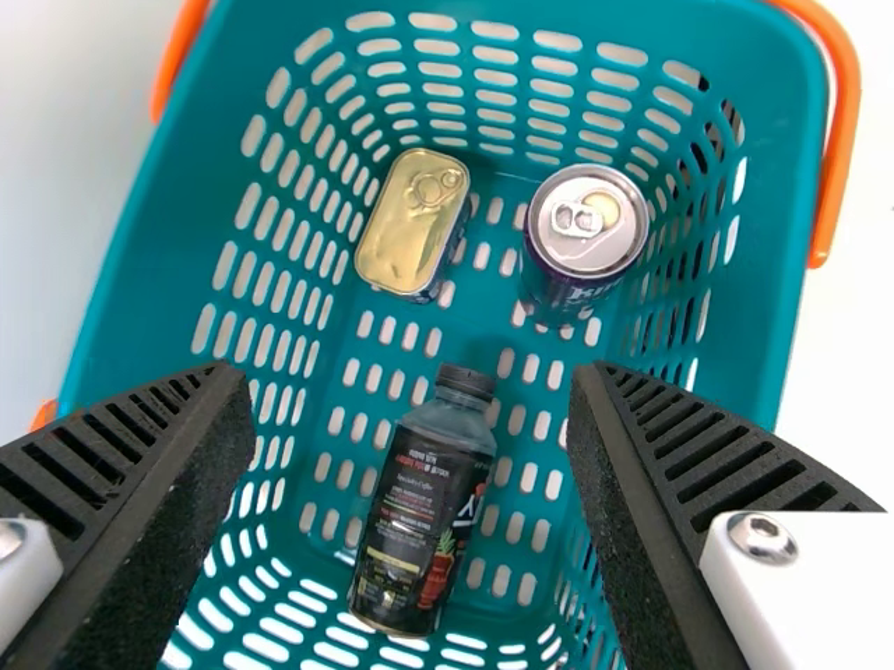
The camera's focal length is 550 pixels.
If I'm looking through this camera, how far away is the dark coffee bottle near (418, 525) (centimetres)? The dark coffee bottle near (418, 525) is at a depth of 31.8 centimetres.
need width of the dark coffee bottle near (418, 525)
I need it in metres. To fit around the dark coffee bottle near (418, 525), the fingers should spread 0.060 metres.
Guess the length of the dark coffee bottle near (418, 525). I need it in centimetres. The actual length of the dark coffee bottle near (418, 525) is close to 16.1 centimetres.
